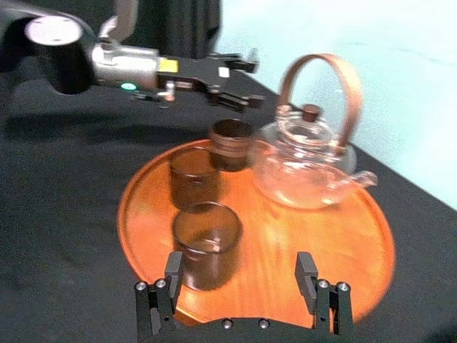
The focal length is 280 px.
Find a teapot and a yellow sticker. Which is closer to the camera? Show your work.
Teapot: pixel (302, 162), depth ≈ 34.7 cm
Yellow sticker: pixel (168, 66), depth ≈ 39.3 cm
Compare the depths: 34.7 < 39.3
Answer: teapot
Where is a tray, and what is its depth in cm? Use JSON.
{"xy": [346, 236], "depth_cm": 34.1}
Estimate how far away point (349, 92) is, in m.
0.294
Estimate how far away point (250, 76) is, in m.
0.851
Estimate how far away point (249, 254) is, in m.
0.312
